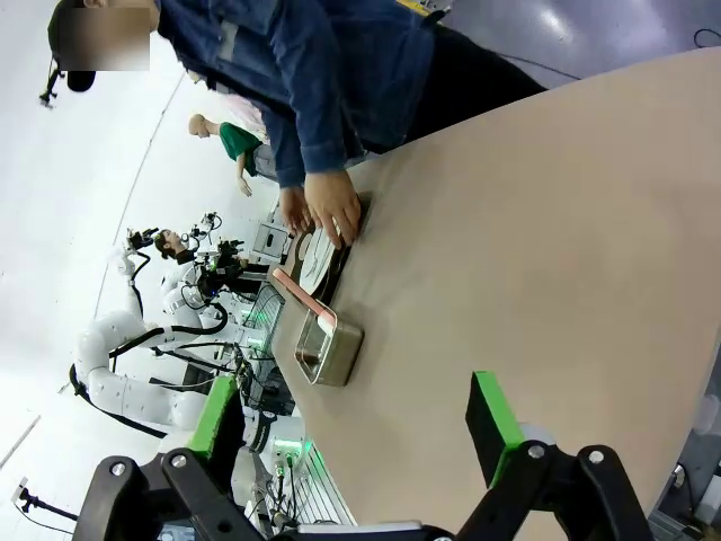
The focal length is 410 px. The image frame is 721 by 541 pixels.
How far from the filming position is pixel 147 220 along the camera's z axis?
14.506 feet

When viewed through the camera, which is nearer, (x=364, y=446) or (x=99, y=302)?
(x=364, y=446)

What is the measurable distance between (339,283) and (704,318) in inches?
28.47

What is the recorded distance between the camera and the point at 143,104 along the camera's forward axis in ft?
14.008

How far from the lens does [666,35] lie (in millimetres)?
1013

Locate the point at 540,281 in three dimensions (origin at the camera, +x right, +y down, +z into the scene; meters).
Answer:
(0.168, 0.004, 0.361)

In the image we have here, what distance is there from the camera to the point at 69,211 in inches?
160.04

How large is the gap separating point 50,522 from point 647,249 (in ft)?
11.293

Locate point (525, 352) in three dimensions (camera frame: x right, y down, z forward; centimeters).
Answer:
(14.9, 6.8, 34.8)

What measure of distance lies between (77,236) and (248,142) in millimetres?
2925

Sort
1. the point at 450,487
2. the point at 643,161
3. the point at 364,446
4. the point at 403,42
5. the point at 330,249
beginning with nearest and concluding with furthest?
the point at 643,161, the point at 450,487, the point at 364,446, the point at 403,42, the point at 330,249

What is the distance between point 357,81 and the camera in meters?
0.748

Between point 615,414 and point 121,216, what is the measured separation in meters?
5.155

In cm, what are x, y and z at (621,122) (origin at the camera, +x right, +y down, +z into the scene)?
(24.4, -14.6, 31.2)

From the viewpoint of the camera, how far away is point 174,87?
437.8cm

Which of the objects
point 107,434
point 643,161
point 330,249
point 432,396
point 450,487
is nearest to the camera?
point 643,161

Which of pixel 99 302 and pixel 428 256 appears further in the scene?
pixel 99 302

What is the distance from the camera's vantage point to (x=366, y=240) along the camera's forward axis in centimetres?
81.6

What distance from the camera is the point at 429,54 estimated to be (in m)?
0.729

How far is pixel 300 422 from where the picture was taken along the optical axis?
114.6 centimetres

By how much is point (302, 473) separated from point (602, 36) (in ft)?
6.686

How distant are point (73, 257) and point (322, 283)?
4.686 m

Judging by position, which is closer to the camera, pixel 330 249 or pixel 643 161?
pixel 643 161
